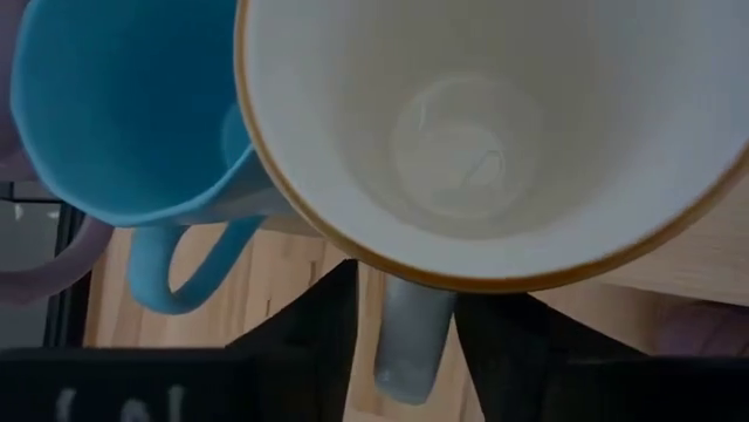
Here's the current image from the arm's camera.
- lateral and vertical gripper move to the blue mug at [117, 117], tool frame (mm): left by 99 and up by 43
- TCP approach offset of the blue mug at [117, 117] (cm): 3.6
